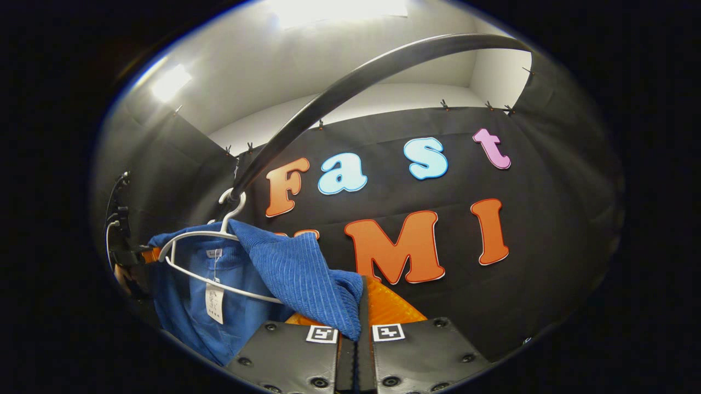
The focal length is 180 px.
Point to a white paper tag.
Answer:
(214, 302)

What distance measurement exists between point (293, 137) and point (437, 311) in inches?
28.71

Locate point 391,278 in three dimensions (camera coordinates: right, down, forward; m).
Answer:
(0.144, 0.319, 0.575)

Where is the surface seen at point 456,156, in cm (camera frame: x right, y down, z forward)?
(50.6, -24.8, 72.3)

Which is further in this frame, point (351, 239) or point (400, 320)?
point (351, 239)

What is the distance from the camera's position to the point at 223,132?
7.443 ft

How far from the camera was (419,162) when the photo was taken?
0.75 meters

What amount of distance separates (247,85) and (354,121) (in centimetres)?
200.0

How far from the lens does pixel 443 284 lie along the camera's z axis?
51.5 cm

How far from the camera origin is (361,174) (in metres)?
0.79

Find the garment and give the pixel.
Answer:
(290, 268)

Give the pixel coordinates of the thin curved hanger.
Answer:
(194, 234)

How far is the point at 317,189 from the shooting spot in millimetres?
814

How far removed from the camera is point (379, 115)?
963 millimetres

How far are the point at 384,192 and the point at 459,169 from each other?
1.248 ft

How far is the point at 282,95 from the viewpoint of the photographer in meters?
1.98

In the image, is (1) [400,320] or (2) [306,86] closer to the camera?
(1) [400,320]

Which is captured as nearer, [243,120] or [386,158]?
[386,158]

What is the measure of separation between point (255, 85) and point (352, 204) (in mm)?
2417

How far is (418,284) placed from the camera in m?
0.54
